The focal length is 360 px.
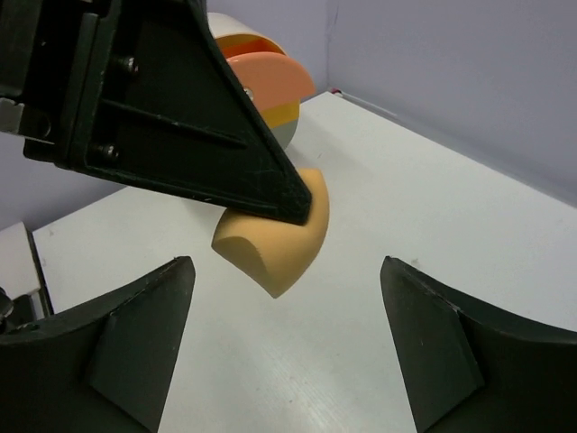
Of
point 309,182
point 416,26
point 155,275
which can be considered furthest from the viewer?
point 416,26

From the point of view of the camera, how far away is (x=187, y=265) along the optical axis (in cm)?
14.7

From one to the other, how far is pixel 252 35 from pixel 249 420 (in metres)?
0.507

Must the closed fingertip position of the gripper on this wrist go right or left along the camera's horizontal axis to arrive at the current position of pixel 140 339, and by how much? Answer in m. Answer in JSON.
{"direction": "left", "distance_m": 0.041}

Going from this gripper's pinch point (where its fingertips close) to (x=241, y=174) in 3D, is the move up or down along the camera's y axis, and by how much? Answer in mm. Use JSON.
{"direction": "up", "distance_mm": 36}

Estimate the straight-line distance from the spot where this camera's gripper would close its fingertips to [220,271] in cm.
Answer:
38.4

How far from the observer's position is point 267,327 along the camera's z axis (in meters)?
0.444

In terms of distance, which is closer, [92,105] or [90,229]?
[92,105]

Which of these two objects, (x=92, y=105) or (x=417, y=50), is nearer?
(x=92, y=105)

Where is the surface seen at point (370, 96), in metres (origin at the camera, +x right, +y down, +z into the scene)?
(0.207, -0.288, 0.856)

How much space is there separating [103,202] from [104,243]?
0.115 meters

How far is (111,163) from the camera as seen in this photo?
11.9 cm

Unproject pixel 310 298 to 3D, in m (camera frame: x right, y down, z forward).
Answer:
(0.033, 0.109, 0.469)

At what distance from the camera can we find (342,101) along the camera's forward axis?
841mm

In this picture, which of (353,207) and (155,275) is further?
(353,207)

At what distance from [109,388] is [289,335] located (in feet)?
1.215

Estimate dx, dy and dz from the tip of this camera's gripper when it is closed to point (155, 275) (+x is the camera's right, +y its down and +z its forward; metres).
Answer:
(-0.043, -0.001, -0.031)

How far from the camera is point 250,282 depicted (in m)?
0.496

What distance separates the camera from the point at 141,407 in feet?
0.329

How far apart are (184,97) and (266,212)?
4.9cm

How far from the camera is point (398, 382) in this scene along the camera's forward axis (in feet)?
1.253

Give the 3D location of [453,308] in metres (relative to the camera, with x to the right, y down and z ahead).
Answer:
(0.042, 0.023, 0.088)

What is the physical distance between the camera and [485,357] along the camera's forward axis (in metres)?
0.069

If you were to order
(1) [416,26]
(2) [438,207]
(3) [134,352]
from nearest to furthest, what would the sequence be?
(3) [134,352] < (2) [438,207] < (1) [416,26]

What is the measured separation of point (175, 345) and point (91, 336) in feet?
0.183

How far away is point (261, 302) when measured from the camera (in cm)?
47.2

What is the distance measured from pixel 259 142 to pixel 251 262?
0.048m
